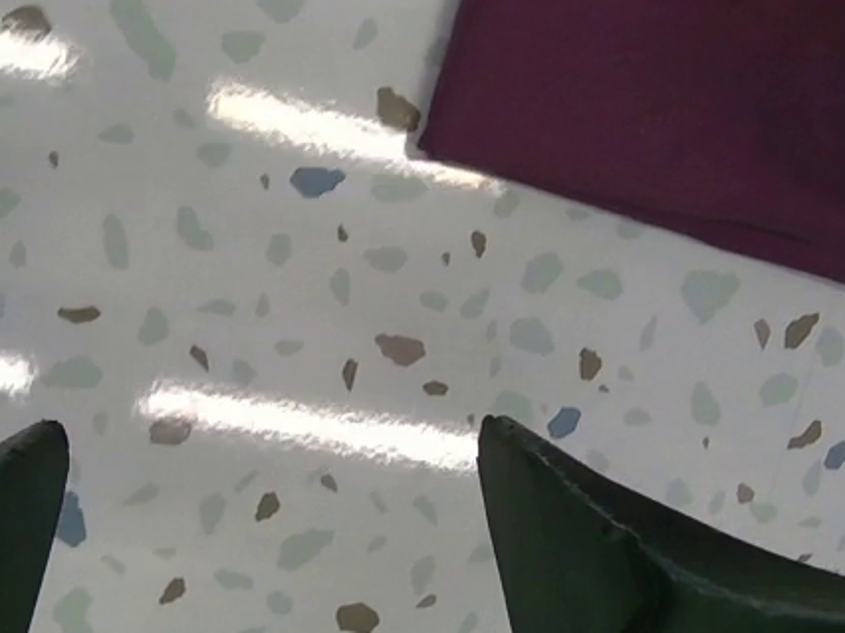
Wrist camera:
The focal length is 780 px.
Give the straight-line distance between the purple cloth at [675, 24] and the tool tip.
226 mm.
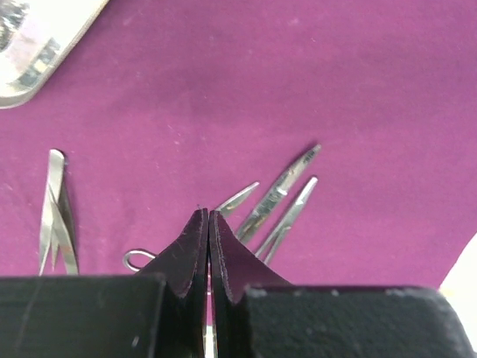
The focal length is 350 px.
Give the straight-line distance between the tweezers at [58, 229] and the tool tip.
151 mm.
